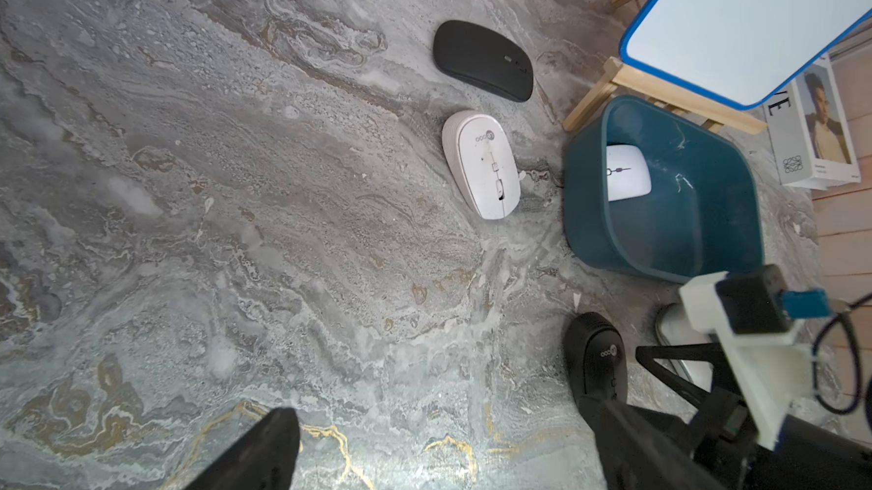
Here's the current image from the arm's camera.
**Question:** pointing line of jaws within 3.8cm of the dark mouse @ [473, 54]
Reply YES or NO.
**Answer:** NO

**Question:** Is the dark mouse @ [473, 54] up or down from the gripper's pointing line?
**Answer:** up

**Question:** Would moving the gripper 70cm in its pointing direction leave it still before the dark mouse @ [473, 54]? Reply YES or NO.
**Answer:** NO

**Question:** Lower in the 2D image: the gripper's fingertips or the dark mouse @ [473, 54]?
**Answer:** the gripper's fingertips

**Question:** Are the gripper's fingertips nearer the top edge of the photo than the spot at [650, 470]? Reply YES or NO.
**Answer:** YES

